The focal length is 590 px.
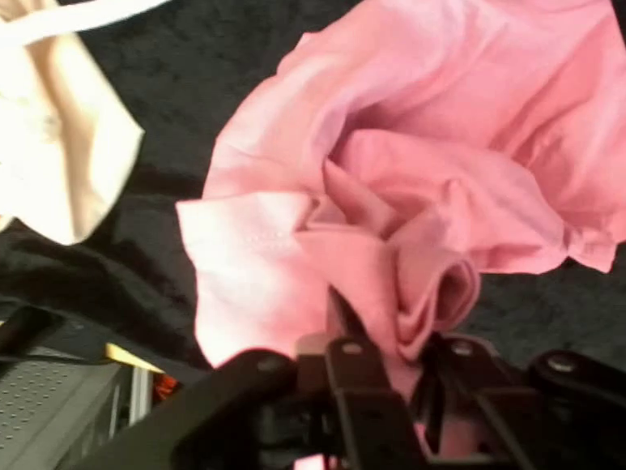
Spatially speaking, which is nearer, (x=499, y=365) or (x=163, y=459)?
(x=163, y=459)

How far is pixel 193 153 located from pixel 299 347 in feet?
0.850

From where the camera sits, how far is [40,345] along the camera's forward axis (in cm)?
39.6

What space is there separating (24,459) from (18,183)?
0.987 metres

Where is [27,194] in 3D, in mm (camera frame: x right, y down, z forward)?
(-174, -25, 350)

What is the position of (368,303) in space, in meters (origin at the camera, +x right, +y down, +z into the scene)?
(0.013, 0.016, 0.142)

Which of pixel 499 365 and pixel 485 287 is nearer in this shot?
pixel 499 365

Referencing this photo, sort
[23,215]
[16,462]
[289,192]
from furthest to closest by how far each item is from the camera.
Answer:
1. [16,462]
2. [23,215]
3. [289,192]

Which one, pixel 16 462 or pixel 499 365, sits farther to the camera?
pixel 16 462

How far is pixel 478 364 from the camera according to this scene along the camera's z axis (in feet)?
0.410

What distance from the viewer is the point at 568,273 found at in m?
0.363

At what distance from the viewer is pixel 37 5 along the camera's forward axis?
34.4 cm

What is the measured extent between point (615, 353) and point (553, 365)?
0.953 feet

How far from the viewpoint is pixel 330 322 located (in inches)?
6.04

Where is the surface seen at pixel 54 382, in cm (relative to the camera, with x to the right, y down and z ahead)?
(-59.4, 33.9, 132.0)

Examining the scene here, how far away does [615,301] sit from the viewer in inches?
14.36

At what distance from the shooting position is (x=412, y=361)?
138 millimetres

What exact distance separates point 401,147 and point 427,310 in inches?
2.53

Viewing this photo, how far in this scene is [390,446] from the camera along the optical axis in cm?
9.1

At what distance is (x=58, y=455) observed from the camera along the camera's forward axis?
3.820ft

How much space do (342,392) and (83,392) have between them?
137.9cm

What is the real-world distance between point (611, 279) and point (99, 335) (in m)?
0.344

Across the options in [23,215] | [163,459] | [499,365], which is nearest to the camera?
[163,459]
